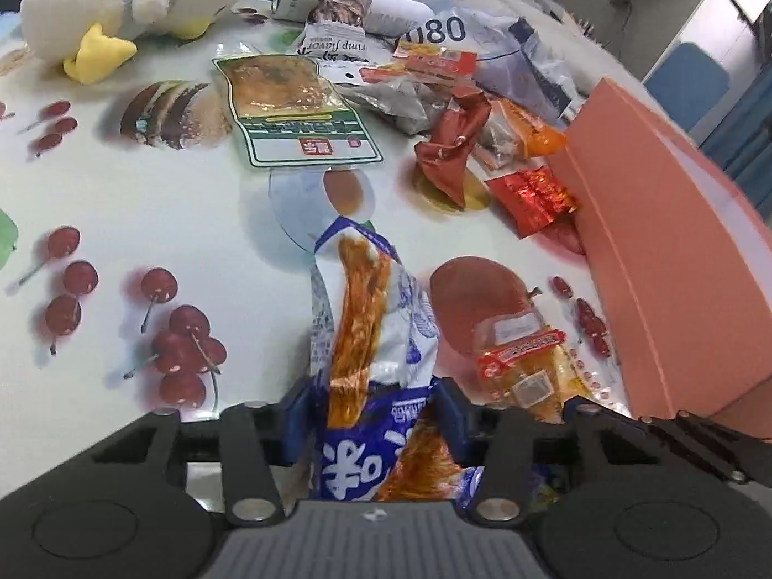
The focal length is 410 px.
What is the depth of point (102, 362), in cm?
13.8
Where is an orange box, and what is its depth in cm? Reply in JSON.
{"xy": [714, 324], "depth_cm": 18.7}
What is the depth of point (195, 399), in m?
0.15
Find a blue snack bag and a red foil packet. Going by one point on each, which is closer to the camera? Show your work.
Blue snack bag: at (373, 336), depth: about 12.5 cm
Red foil packet: at (536, 199), depth: about 33.4 cm
Depths: 12.5 < 33.4
Answer: blue snack bag
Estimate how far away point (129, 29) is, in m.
0.22
